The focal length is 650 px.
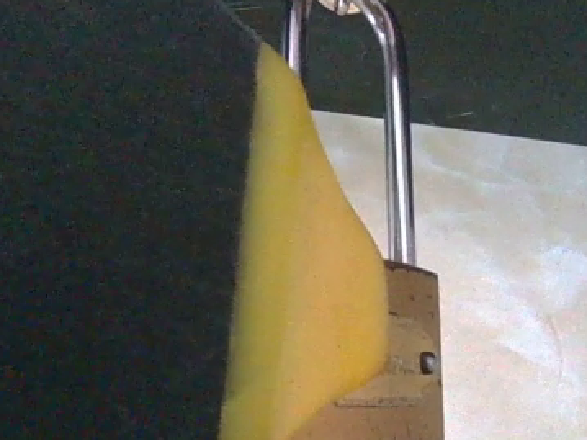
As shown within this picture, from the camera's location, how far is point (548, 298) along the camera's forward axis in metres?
0.144

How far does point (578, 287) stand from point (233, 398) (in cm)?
12.1

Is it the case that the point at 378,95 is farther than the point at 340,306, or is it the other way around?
the point at 378,95

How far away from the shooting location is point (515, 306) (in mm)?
144

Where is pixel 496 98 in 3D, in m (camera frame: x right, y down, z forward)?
(0.046, -0.027, 0.143)

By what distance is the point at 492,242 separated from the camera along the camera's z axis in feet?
0.488

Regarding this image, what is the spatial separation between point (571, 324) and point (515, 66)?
5.9cm

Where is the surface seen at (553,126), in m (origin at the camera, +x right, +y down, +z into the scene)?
(0.062, -0.022, 0.149)

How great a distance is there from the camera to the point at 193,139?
0.146 ft

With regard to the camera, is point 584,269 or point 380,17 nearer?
point 380,17

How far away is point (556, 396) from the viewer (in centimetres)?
13.7

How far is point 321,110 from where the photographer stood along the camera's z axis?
6.33 inches

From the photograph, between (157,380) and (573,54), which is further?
(573,54)

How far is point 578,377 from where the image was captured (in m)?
0.138

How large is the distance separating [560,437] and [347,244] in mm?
99

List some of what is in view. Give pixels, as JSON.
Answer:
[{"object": "padlock", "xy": [393, 362]}]

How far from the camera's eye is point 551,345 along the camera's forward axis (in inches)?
5.53
